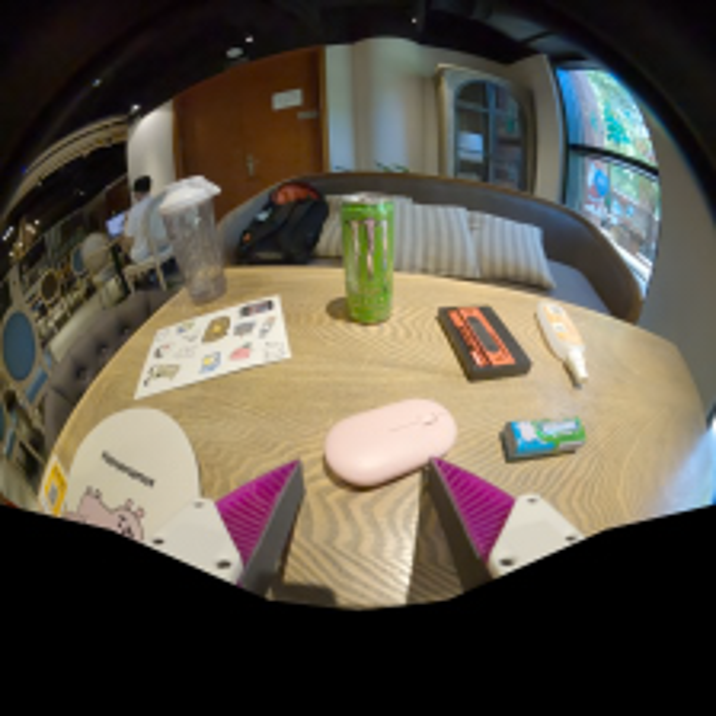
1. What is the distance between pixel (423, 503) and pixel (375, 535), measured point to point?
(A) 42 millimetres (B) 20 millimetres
A
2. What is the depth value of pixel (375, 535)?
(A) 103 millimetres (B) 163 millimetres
B
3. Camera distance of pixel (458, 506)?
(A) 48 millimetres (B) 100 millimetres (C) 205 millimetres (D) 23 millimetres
B
